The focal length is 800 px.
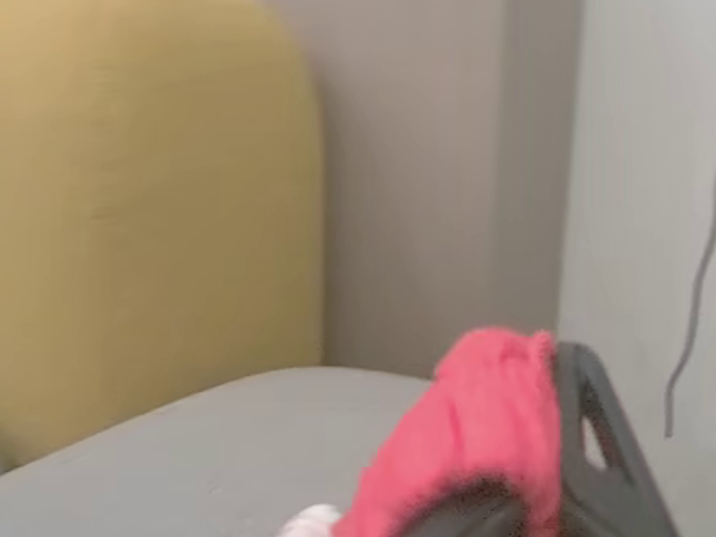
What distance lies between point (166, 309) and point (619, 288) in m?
0.596

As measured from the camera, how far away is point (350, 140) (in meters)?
0.901

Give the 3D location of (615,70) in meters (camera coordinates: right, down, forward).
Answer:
(0.327, -0.255, 0.983)

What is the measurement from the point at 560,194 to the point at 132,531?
0.736 meters

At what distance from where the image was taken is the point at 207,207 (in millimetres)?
748

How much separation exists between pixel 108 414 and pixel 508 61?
503 millimetres

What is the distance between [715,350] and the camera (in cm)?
98.0

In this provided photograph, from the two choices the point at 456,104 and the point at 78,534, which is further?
the point at 456,104

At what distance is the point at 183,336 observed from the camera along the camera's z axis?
742 millimetres

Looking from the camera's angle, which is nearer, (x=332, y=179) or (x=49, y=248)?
(x=49, y=248)

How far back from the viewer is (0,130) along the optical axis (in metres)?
0.694

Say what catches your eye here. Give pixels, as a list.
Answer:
- red garment (469, 451)

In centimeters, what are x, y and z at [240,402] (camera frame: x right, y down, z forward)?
(-8.1, 9.6, 59.1)

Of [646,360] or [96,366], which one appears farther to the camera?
[646,360]

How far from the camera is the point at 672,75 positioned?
0.944 meters

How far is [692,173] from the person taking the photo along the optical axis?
95.4 cm

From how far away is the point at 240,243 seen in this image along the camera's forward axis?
78.4cm

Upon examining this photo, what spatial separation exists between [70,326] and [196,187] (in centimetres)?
15.2
